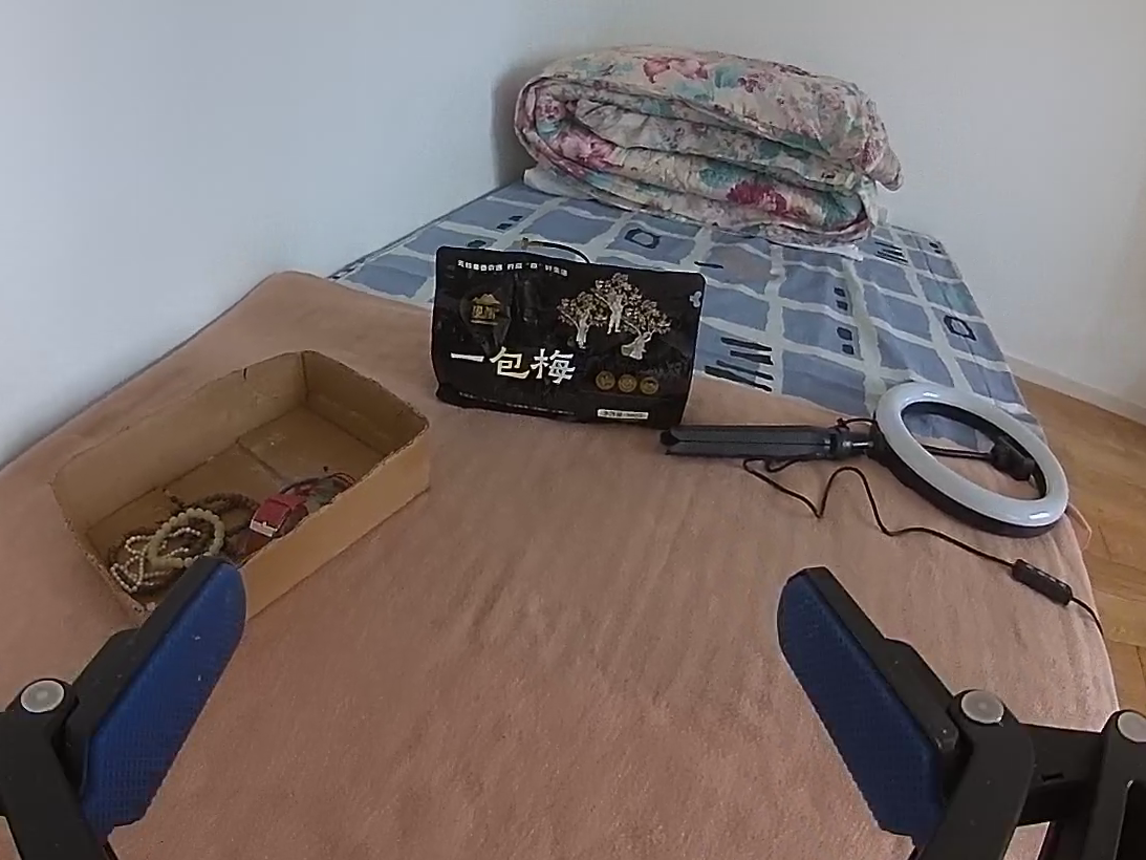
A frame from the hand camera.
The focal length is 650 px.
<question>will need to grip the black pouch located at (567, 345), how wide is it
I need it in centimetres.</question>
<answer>Approx. 14.7 centimetres.</answer>
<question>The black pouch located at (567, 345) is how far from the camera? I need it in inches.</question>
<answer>Approx. 22.4 inches.</answer>
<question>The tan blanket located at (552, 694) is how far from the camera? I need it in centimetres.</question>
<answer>Approx. 35.2 centimetres.</answer>
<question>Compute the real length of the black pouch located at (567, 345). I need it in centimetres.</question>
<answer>Approx. 23.7 centimetres.</answer>
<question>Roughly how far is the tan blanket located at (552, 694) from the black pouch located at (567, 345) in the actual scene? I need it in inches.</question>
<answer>Approx. 12.1 inches.</answer>
